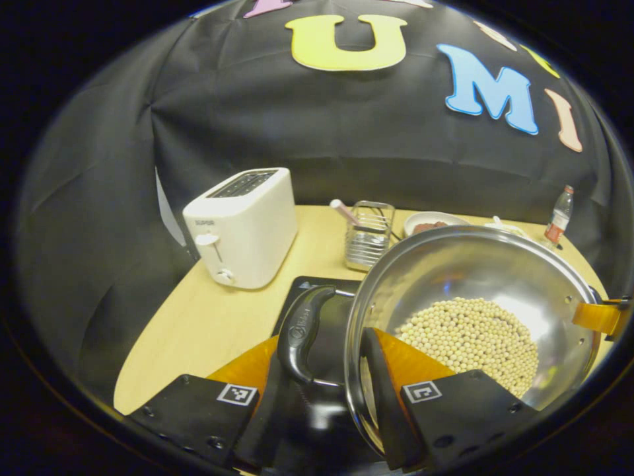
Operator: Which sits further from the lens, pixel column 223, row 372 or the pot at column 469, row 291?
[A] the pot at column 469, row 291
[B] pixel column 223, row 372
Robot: [A] the pot at column 469, row 291
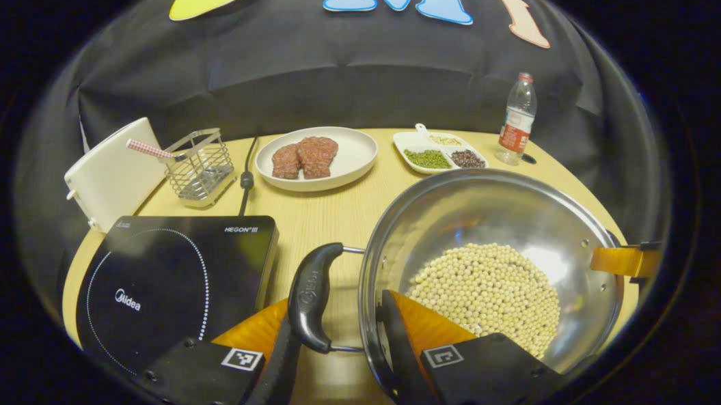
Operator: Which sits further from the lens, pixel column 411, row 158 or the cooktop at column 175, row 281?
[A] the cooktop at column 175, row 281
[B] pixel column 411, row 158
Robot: [B] pixel column 411, row 158
